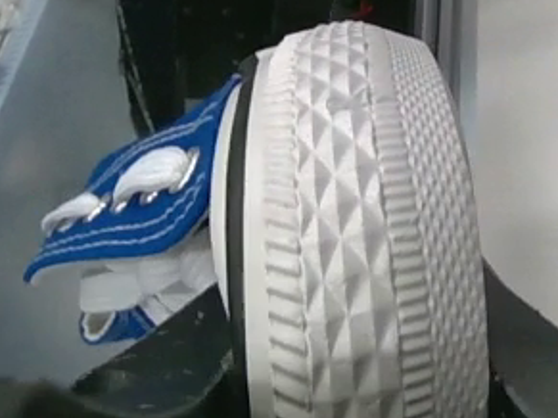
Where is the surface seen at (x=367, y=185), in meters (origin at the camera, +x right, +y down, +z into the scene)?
(0.009, -0.003, 0.078)

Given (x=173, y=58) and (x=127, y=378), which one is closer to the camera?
(x=127, y=378)

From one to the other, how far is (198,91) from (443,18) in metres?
0.324

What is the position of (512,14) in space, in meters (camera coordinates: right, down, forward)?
(0.166, -0.138, 0.510)

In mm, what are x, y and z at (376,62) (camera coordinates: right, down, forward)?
(12, -18, 88)

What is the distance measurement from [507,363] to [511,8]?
18.97 inches

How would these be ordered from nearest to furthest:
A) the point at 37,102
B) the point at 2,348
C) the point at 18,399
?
the point at 18,399, the point at 2,348, the point at 37,102

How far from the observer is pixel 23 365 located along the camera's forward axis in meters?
0.598

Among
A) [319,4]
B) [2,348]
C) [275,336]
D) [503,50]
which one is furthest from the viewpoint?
[2,348]

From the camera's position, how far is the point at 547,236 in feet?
1.377

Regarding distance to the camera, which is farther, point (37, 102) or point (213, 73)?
point (37, 102)

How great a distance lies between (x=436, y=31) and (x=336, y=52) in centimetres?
47.9

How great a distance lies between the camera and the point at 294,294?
76 millimetres

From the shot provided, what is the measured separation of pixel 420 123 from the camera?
0.275ft

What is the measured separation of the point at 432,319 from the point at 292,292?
0.047 feet

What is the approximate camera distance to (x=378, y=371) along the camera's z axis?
7.3 centimetres

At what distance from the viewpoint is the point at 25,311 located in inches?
24.71

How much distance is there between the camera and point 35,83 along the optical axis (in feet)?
2.612

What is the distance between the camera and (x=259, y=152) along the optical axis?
84 millimetres

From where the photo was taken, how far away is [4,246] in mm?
686

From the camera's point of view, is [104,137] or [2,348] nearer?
[2,348]

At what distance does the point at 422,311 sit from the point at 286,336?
0.045 ft

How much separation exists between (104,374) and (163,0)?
0.194 m
